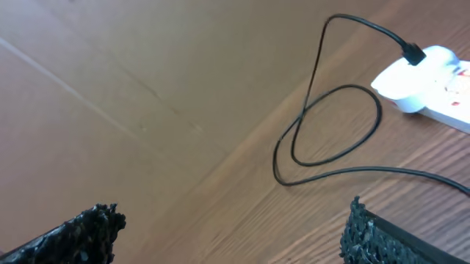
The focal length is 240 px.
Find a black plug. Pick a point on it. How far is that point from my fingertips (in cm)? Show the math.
Where the fingertips would meet: pixel (232, 218), depth ≈ 9.5 cm
Black plug: pixel (413, 53), depth ≈ 23.8 cm
Forward = object depth - fingertip depth = 23.8 - 9.5 = 14.3 cm
Right of the fingertips ≈ 18.3 cm
Down from the fingertips ≈ -11.3 cm
Straight-line distance = sqrt(forward^2 + right^2 + down^2) = sqrt(14.3^2 + 18.3^2 + (-11.3)^2) = 25.8 cm
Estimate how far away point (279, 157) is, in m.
0.455
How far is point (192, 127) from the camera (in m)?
0.641
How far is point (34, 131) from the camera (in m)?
0.640
